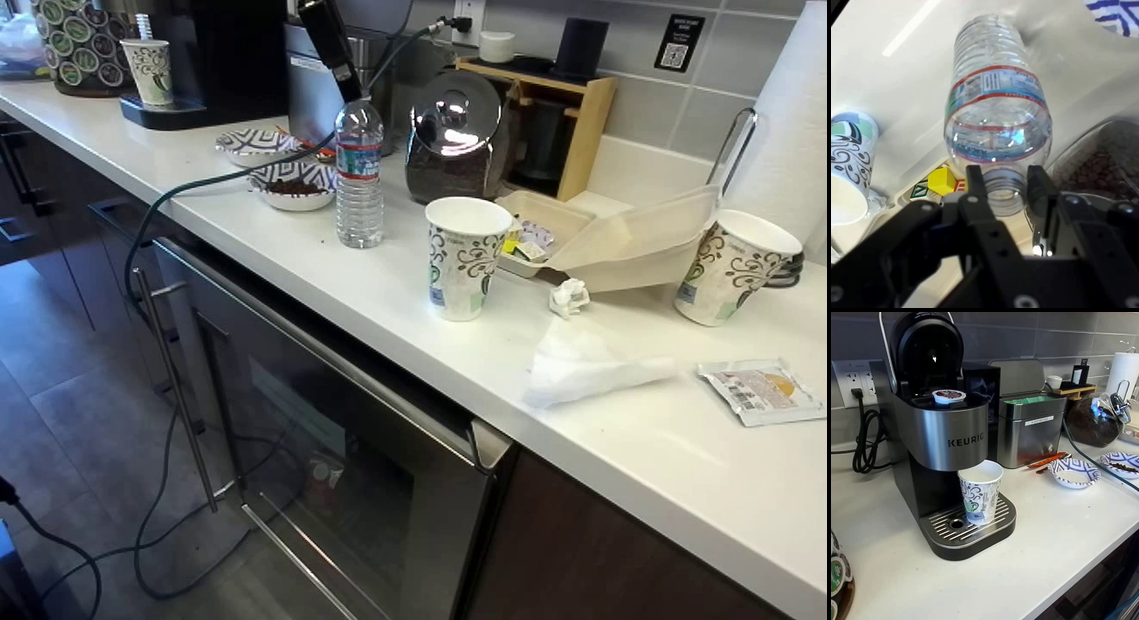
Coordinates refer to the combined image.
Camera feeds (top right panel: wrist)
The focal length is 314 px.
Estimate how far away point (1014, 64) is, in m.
0.211
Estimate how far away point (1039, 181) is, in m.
0.151
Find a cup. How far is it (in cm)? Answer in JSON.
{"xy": [839, 158], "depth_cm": 30.3}
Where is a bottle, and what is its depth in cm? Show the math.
Position in the image: (997, 111)
Edges: (943, 131), (1045, 100)
Size in pixels = sqrt((1045 - 943)^2 + (131 - 100)^2) = 107 px
Physical size ≈ 6.6 cm
Depth = focal length * physical size / size in pixels = 314 * 6.6 / 107 = 19.4 cm
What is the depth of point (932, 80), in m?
0.340
